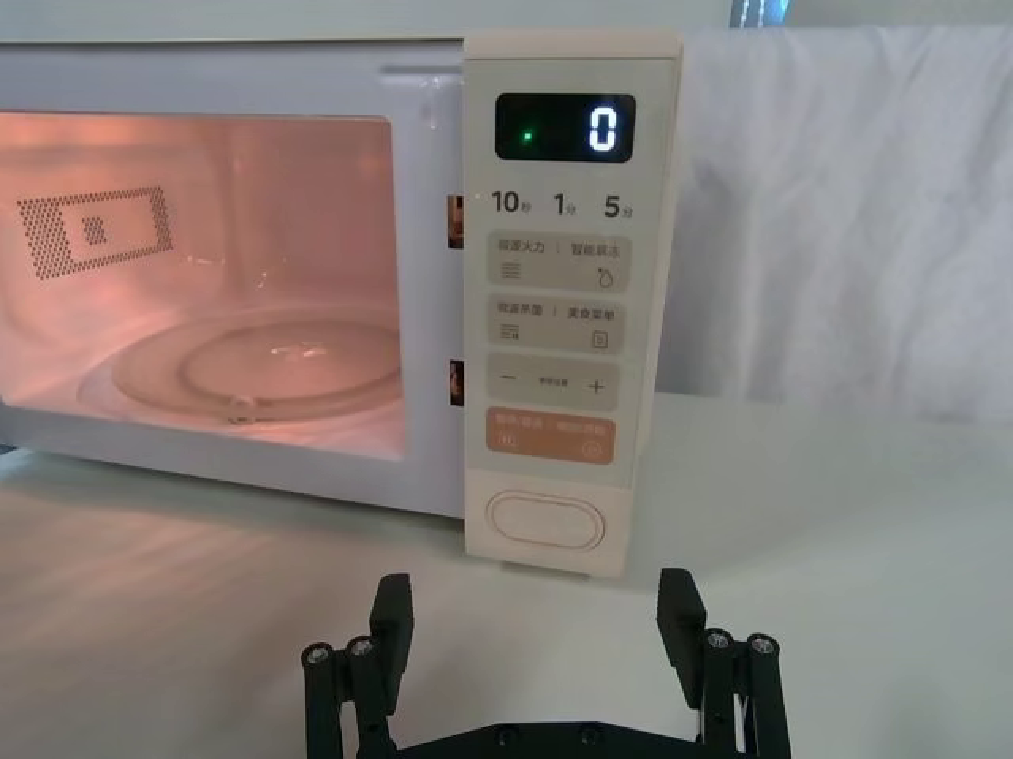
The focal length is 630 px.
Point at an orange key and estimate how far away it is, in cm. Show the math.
Position in the image: (550, 435)
Edges: (486, 428), (614, 443)
Span in the image = √((614 - 486)² + (443 - 428)²) = 129 px
True span ≈ 5.8 cm
Distance from the camera = focal length · true span / span in the image = 630 · 5.8 / 129 = 28.3 cm
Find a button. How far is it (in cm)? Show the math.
Position in the image: (542, 519)
Edges: (486, 512), (603, 527)
Span in the image = √((603 - 486)² + (527 - 512)²) = 118 px
True span ≈ 5.7 cm
Distance from the camera = focal length · true span / span in the image = 630 · 5.7 / 118 = 30.4 cm
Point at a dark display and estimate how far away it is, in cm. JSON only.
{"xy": [565, 128], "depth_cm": 23.4}
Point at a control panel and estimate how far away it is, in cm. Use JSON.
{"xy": [569, 302], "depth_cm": 25.9}
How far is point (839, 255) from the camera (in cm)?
56.4
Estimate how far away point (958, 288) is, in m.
0.550
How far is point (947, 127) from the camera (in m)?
0.512
